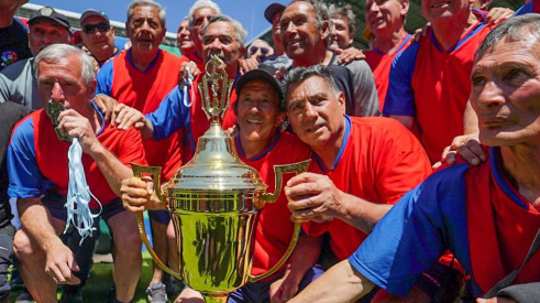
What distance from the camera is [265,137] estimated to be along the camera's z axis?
2755mm

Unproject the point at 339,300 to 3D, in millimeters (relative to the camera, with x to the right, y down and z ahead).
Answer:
(316, 690, 1812)

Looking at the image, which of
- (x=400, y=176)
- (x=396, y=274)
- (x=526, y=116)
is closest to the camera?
(x=526, y=116)

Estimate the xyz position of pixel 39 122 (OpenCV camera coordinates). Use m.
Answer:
(-1.73, -0.22, 2.82)

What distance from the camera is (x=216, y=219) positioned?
5.59ft

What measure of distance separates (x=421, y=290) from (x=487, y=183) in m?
0.67

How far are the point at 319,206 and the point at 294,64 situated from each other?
6.70ft

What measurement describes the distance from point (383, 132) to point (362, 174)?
301mm

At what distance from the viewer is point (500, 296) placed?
144 centimetres

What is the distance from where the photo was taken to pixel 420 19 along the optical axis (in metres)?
21.6

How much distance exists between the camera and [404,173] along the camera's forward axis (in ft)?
7.92

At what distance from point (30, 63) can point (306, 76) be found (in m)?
2.90

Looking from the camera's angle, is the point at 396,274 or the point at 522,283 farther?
the point at 396,274

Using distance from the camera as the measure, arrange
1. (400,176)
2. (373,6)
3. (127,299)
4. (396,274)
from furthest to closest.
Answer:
(373,6) → (127,299) → (400,176) → (396,274)

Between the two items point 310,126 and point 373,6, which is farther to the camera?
point 373,6

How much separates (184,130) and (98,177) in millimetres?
927

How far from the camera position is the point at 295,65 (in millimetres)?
3714

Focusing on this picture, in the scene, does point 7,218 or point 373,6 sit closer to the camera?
point 7,218

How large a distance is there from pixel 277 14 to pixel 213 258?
4622mm

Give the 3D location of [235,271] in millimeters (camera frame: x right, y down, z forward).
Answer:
(-163, 564, 1801)

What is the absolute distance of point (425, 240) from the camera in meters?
1.82

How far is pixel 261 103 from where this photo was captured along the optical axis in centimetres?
270

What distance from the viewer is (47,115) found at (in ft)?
9.14
